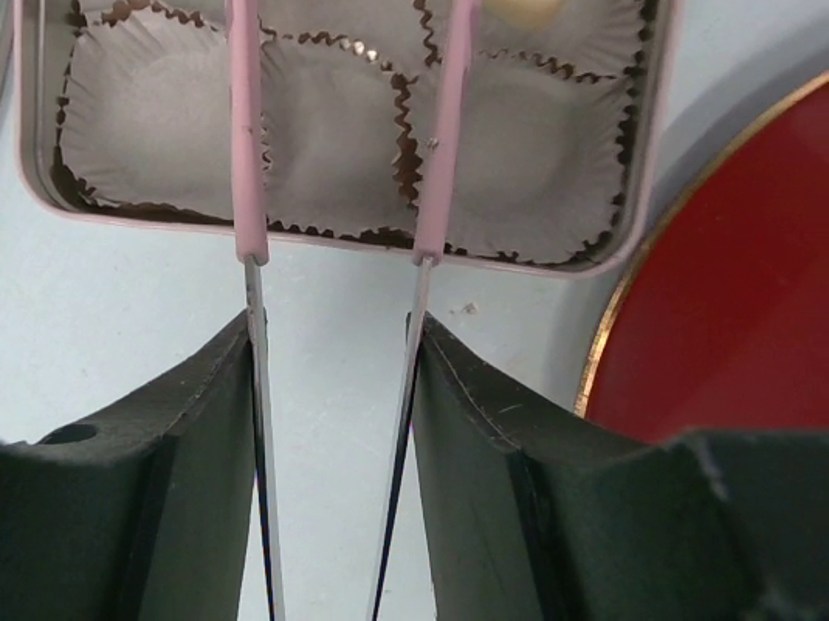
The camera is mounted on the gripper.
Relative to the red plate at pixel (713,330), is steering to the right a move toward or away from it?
toward
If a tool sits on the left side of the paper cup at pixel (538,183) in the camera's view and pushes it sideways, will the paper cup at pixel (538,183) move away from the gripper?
yes
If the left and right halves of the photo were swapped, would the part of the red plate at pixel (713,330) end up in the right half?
no
